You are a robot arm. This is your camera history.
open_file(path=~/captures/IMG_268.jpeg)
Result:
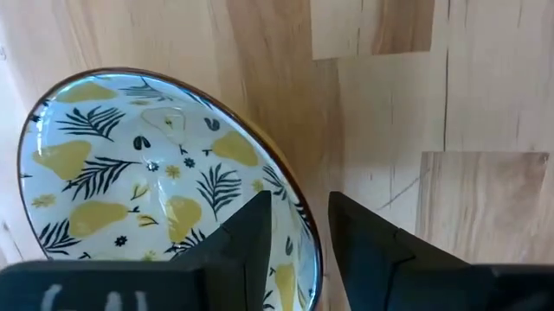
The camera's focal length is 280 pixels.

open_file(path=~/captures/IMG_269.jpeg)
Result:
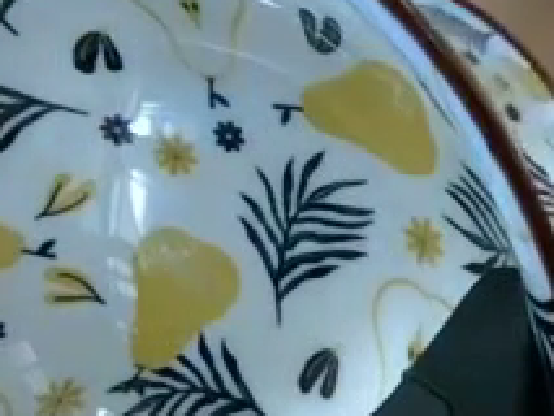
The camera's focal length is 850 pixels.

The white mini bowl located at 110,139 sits 16.3 cm from the camera.
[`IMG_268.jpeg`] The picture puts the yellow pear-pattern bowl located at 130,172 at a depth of 13.5 cm.
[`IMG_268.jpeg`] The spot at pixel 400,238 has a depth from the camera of 6.9 cm.
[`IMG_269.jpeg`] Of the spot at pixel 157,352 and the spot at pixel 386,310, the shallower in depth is the spot at pixel 386,310.
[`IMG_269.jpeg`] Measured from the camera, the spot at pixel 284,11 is 13.4 cm away.
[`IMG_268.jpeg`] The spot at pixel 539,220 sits 11.3 cm from the camera.
